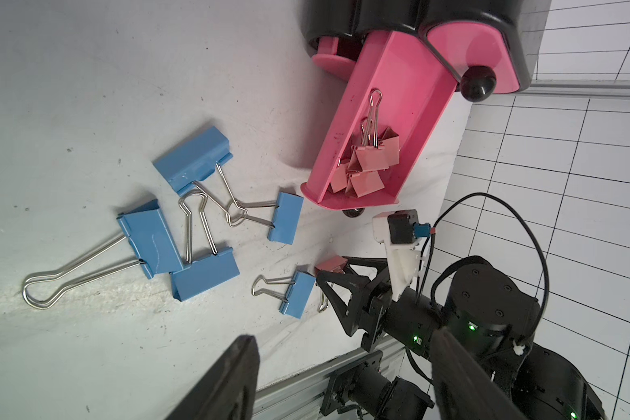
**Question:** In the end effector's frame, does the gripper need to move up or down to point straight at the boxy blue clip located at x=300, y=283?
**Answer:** It's down.

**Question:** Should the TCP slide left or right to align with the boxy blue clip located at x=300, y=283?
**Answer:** Going by the photo, left.

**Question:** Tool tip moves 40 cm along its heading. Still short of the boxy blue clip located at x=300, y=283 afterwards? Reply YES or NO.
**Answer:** NO.

